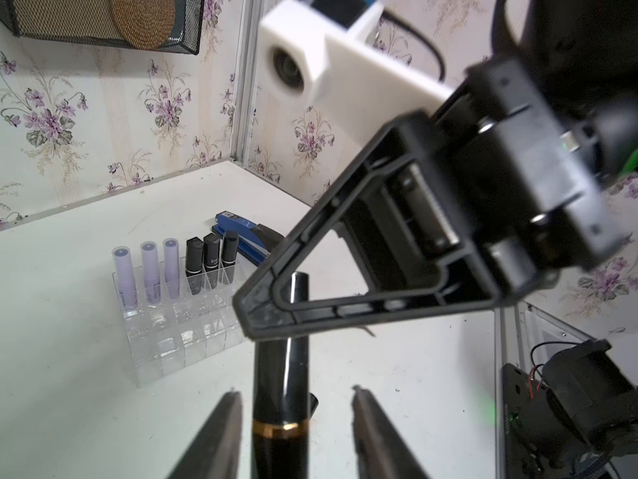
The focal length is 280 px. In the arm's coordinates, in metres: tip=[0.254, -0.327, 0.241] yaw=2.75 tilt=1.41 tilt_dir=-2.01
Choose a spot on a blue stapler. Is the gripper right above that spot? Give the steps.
Blue stapler: pixel (247, 234)
Where the gripper would land: (299, 403)
Offset right in the image ≈ -0.039 m
Offset up in the image ≈ 0.349 m
Image right, in the arm's axes = (cos(yaw), sin(yaw)) = (cos(2.75), sin(2.75)) = (-0.924, 0.382)
Image up, in the arm's axes = (-sin(yaw), cos(yaw)) = (-0.382, -0.924)
Move = offset right * image right + offset up * image up = -0.039 * (-0.924, 0.382) + 0.349 * (-0.382, -0.924) = (-0.097, -0.337) m
New position = tip + move = (0.254, -0.327) + (-0.097, -0.337) = (0.157, -0.664) m
Length of the move = sqrt((-0.097)^2 + (-0.337)^2) = 0.351 m
Lined up (within 0.02 m)? 0.351 >= 0.02, so no
